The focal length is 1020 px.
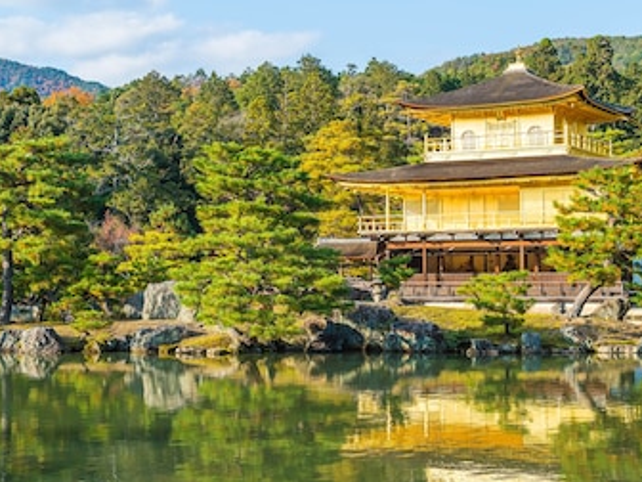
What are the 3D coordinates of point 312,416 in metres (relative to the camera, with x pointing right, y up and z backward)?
(-0.12, -2.38, -13.96)

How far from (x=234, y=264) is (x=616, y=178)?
8.99m

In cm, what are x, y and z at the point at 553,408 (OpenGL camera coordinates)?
(323, -233, -1440)

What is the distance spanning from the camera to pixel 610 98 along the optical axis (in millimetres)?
59839

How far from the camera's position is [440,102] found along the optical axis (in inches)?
1208

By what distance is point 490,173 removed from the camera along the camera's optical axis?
1093 inches

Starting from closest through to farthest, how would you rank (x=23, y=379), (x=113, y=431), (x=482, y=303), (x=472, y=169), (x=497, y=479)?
(x=497, y=479), (x=113, y=431), (x=23, y=379), (x=482, y=303), (x=472, y=169)

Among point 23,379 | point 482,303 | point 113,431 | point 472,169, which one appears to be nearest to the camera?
point 113,431

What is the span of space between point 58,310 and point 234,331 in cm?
598

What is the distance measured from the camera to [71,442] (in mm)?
11963

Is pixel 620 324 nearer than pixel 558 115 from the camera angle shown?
Yes

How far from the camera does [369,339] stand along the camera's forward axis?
23813 mm

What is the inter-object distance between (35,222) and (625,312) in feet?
48.1

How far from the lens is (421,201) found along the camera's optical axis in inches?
1176

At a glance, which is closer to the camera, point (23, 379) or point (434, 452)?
point (434, 452)

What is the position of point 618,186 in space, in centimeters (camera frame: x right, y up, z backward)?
(676, 125, -2339)

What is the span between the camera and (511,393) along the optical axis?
16121mm

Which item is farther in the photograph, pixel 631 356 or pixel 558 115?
pixel 558 115

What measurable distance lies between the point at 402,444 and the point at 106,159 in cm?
3204

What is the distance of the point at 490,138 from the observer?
30.4 m

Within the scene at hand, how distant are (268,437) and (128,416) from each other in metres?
2.57

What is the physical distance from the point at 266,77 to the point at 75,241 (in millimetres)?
40501

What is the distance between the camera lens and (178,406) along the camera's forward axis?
14985 millimetres
